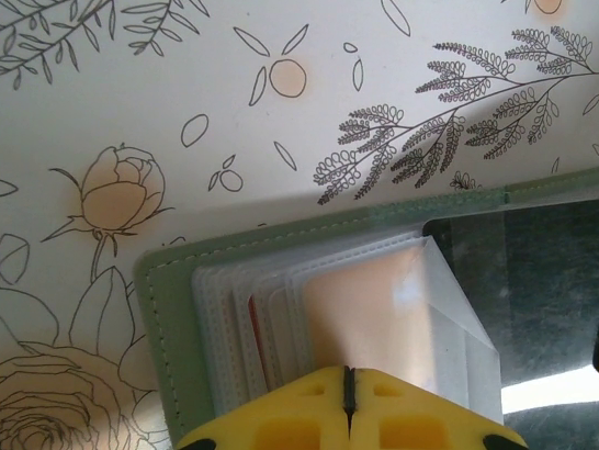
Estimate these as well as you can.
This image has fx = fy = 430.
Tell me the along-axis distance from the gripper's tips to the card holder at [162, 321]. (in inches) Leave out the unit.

0.4

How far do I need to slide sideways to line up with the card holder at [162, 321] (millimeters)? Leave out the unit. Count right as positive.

-43

